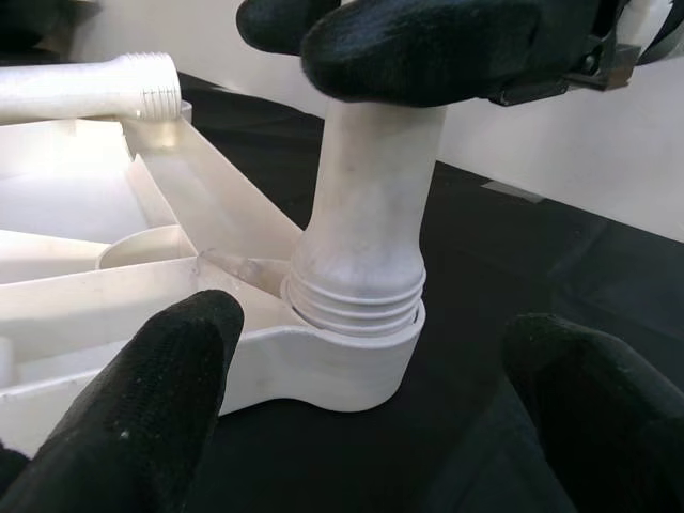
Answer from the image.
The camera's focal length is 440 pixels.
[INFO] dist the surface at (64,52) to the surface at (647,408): 112.9 cm
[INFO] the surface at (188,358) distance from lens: 7.1 cm
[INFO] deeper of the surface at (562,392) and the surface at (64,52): the surface at (64,52)
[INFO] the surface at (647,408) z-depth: 6.3 cm
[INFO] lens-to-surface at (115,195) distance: 29.3 cm
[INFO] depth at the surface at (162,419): 6.2 cm
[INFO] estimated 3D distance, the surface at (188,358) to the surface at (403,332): 10.3 cm
